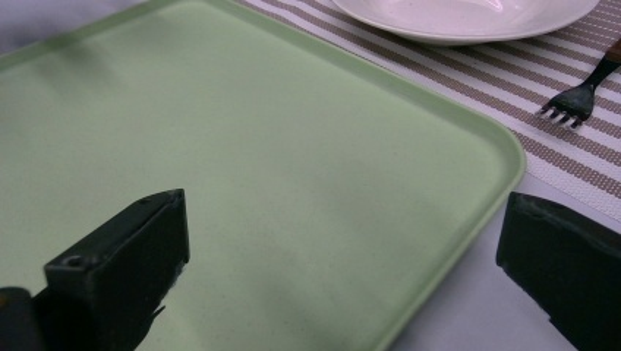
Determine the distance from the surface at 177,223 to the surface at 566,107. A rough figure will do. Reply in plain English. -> In the real scene, the surface at 177,223 and the surface at 566,107 are separated by 9 inches, point to point.
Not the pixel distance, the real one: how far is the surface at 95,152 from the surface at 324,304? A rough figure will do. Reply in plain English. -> The 3D distance between the surface at 95,152 and the surface at 324,304 comes to 7 inches.
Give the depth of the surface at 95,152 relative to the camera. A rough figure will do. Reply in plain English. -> From the lens, the surface at 95,152 is about 8 inches away.
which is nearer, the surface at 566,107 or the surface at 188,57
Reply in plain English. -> Looking at the surface at 566,107 and the surface at 188,57, the camera sits closer to the surface at 566,107.
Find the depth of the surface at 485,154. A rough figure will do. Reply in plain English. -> The z-distance from the camera to the surface at 485,154 is 7 inches.
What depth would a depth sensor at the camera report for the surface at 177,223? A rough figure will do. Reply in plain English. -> The distance from the camera to the surface at 177,223 is 3 inches.
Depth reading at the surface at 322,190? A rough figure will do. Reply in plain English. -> The surface at 322,190 sits 7 inches from the camera.
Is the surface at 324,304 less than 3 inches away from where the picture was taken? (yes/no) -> no
